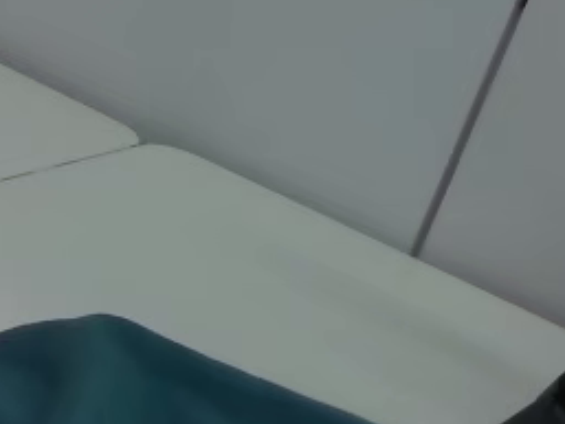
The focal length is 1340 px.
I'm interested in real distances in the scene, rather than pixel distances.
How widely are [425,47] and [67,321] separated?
366mm

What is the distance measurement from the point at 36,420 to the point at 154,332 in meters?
0.10

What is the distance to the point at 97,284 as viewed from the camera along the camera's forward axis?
618 mm

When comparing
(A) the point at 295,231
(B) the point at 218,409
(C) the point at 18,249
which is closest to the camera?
(B) the point at 218,409

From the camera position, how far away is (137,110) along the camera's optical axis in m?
0.90

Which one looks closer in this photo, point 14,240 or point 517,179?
point 14,240

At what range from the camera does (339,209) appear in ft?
2.81

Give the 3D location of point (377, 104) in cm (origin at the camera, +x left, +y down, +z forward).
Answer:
(-5.8, -6.7, 83.7)

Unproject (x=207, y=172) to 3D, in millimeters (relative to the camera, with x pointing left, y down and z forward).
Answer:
(47, -25, 852)

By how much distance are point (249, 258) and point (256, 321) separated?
8.5cm

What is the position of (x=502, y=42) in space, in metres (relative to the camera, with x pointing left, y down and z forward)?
(-0.129, -0.100, 0.803)

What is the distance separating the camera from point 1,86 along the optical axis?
863 mm

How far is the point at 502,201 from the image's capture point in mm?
823

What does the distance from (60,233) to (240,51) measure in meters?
0.25

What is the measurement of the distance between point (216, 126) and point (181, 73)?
4.2 cm

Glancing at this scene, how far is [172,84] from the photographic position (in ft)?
2.90

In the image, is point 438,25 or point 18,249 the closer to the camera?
point 18,249

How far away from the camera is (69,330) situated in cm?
52.0

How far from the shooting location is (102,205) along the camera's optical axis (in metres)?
0.72

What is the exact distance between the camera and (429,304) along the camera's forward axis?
0.77 m

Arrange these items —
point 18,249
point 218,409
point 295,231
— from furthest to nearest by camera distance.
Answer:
point 295,231, point 18,249, point 218,409

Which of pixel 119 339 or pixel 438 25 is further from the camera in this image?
pixel 438 25

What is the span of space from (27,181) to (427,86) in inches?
10.16
